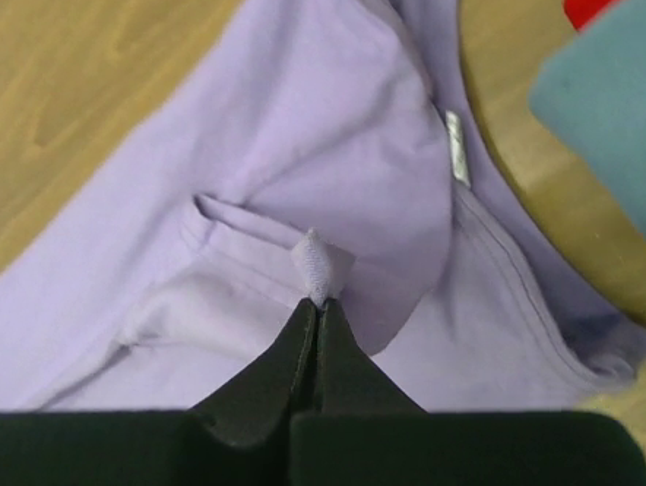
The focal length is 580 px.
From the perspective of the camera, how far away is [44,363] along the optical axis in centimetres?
43.6

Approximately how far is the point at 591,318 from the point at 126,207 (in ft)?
0.82

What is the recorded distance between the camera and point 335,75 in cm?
23.4

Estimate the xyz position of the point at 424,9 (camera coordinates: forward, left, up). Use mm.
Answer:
(227, -41, 93)

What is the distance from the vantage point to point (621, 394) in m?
0.21

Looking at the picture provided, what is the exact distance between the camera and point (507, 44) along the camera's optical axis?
216 millimetres

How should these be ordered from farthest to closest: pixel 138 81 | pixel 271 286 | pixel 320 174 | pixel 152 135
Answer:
pixel 138 81 → pixel 152 135 → pixel 271 286 → pixel 320 174

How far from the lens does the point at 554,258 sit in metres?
0.21

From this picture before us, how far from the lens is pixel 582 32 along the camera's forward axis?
12.8 cm

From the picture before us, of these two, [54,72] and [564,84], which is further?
[54,72]

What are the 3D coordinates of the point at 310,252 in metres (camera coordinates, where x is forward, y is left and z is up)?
(0.155, 0.003, -0.003)

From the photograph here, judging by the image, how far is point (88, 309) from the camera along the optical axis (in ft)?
1.28

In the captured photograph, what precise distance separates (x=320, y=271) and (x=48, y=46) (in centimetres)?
31.9

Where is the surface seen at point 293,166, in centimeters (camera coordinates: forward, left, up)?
(26.1, 1.3, 3.5)

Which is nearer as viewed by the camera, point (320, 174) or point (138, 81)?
point (320, 174)

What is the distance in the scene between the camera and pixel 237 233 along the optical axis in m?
0.28

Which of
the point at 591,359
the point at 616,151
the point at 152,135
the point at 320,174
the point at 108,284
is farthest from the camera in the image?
the point at 108,284

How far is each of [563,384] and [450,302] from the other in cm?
5.3

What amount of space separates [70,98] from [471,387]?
30.3cm

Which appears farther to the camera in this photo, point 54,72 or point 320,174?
point 54,72

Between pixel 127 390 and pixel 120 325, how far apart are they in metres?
0.05

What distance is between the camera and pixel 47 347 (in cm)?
42.9

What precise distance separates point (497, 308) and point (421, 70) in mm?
96
